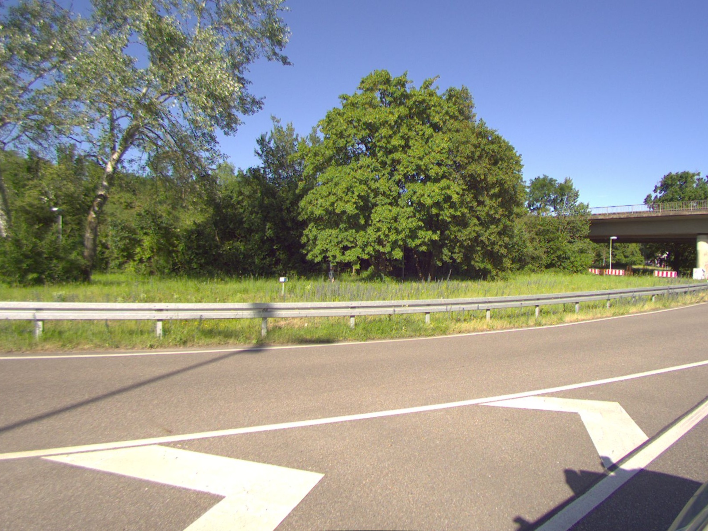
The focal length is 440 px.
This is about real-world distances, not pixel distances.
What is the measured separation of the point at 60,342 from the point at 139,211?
23741mm

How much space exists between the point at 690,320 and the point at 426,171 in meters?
11.8

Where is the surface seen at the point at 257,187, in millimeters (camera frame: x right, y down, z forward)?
(-7387, -5730, 33888)

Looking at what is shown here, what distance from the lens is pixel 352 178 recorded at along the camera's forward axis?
20112mm

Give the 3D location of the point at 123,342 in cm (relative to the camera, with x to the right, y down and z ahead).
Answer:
(-425, 137, 829)

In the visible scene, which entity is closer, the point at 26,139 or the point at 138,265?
the point at 26,139

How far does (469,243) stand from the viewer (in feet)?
74.1

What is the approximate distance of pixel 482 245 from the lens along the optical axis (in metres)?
23.3

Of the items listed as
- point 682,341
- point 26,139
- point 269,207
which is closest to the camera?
point 682,341

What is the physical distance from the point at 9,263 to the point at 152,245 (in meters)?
14.5

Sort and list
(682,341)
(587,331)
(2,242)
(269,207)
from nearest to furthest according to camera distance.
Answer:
(682,341) → (587,331) → (2,242) → (269,207)

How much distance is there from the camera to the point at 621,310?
45.8ft

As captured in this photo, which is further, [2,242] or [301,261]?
[301,261]

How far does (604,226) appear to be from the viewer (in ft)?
171

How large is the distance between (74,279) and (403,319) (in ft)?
47.2

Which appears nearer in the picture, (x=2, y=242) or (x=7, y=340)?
(x=7, y=340)

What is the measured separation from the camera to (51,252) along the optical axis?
57.3ft

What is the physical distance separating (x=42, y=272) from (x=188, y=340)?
12.5m

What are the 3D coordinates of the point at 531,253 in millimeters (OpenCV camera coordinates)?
(18630, -1175, 45314)

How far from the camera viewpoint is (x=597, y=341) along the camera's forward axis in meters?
8.87

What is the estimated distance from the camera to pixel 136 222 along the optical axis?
29108 mm

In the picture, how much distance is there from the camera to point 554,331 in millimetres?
10252

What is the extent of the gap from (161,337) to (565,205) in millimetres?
47624
